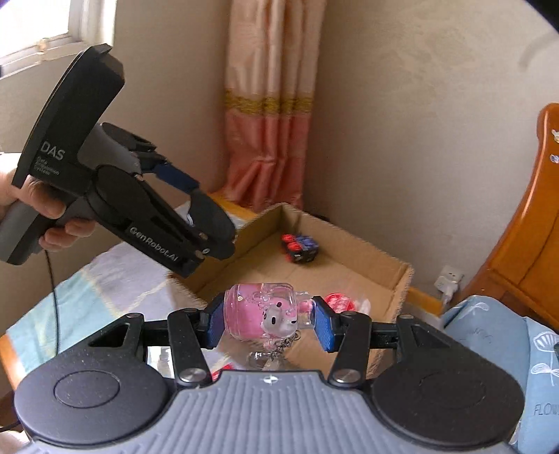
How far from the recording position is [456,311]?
629 mm

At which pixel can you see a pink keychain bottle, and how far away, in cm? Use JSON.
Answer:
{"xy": [260, 311], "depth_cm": 11.6}

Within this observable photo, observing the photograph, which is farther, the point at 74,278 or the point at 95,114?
the point at 74,278

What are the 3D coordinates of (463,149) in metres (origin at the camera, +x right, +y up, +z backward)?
(0.591, 0.282, -0.609)

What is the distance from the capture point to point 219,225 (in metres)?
0.230

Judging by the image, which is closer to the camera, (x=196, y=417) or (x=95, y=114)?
(x=196, y=417)

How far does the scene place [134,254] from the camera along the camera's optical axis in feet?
1.346

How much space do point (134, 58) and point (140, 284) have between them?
0.505 meters

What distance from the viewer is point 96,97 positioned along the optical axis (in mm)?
92

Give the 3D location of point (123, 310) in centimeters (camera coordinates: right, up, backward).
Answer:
(-22.2, -10.4, -33.0)

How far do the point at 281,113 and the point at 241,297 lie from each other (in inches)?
25.97

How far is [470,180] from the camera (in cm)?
63.5

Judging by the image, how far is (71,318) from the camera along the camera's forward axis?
294 millimetres

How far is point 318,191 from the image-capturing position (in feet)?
3.432

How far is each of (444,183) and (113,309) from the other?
933 mm

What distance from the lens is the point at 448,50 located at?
47.9 cm

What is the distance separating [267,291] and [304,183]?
99.2 centimetres

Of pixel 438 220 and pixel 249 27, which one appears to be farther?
pixel 438 220
